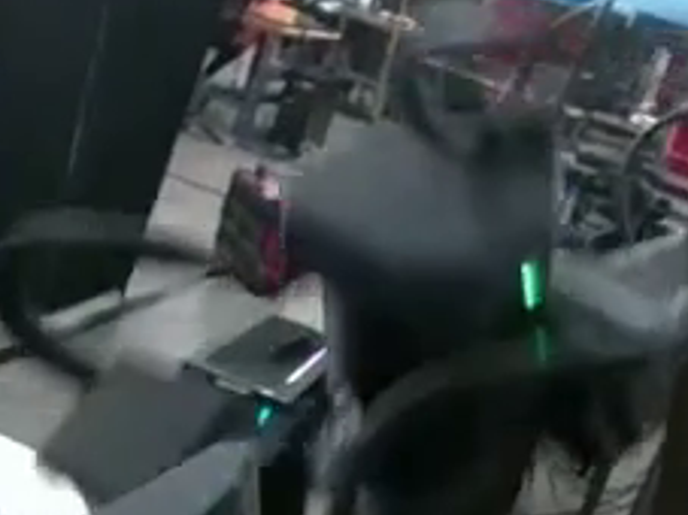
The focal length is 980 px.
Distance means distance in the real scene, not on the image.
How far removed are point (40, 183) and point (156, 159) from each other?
0.455 meters

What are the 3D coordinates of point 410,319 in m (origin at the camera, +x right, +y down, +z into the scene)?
(0.017, 0.015, 0.238)

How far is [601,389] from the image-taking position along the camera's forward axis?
28.4cm

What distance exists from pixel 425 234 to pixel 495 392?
51 millimetres

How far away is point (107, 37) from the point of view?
3.115m

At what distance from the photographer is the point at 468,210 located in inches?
9.47

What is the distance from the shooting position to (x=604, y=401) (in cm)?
28.6

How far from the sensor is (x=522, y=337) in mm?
254

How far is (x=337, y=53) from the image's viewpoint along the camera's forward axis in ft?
19.359

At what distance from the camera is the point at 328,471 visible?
25.8cm

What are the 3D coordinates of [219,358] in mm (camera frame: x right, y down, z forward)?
(-256, 215, 2077)

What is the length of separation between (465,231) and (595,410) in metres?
0.085

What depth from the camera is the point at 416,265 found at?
22.8 cm

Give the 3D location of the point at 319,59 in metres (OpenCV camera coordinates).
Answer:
(-0.129, -1.167, 5.920)

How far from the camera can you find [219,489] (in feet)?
0.294
